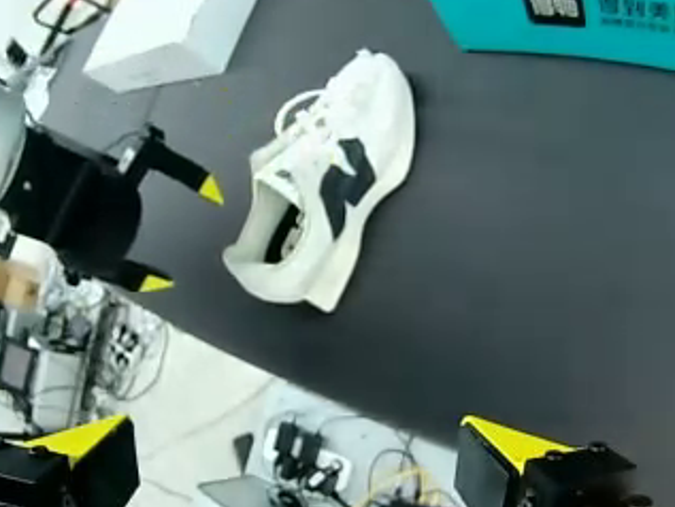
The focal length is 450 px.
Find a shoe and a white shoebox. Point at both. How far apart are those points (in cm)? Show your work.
Shoe: at (341, 152), depth ≈ 41.8 cm
White shoebox: at (175, 24), depth ≈ 63.3 cm
Offset in the image plane ≈ 36.8 cm
Depth offset = 63.3 - 41.8 = 21.5 cm
Straight-line distance = sqrt(offset in the image plane^2 + depth offset^2) = sqrt(36.8^2 + 21.5^2) = 42.6 cm
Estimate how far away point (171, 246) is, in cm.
65.2
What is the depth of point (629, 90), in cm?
32.6
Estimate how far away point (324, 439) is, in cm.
114.1
